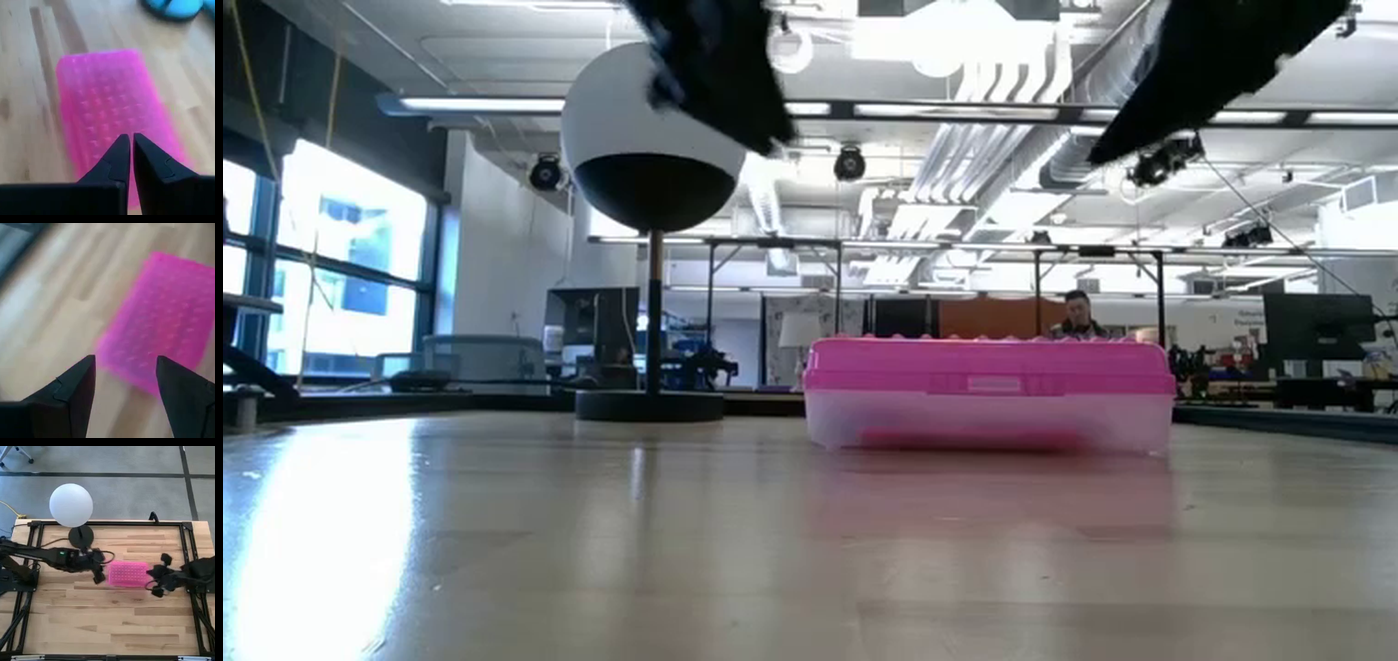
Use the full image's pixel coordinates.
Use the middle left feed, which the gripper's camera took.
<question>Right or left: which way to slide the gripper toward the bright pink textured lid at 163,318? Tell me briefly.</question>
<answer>Should be right.</answer>
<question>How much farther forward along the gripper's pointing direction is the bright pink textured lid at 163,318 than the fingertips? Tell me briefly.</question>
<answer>15.2 cm or so.</answer>
